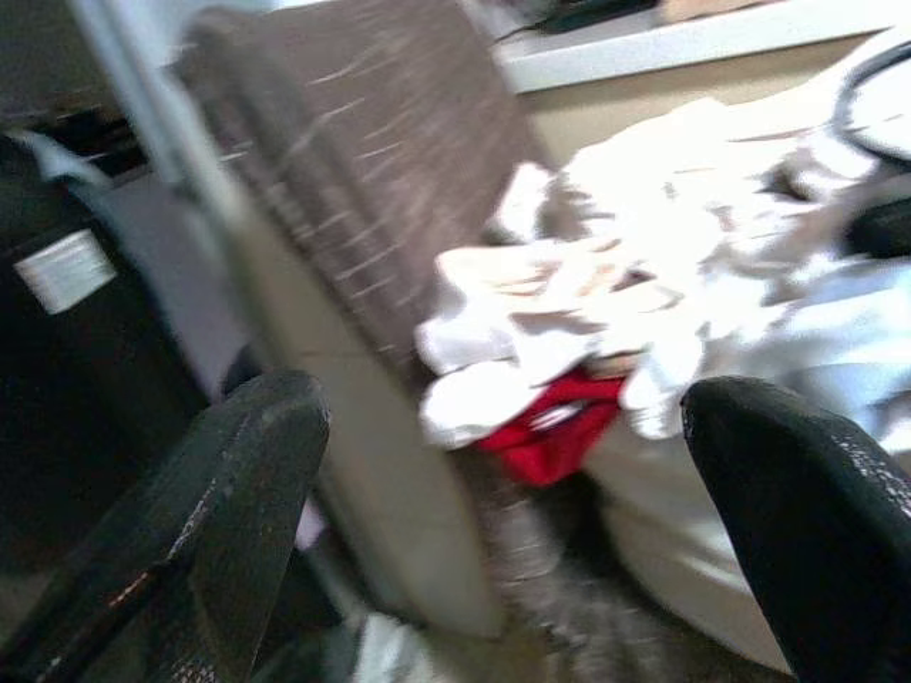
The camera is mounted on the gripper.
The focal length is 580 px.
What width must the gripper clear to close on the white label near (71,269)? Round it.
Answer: 2 inches
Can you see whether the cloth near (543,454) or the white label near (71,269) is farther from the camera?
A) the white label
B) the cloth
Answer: A
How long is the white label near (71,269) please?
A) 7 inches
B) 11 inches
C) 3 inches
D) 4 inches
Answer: C
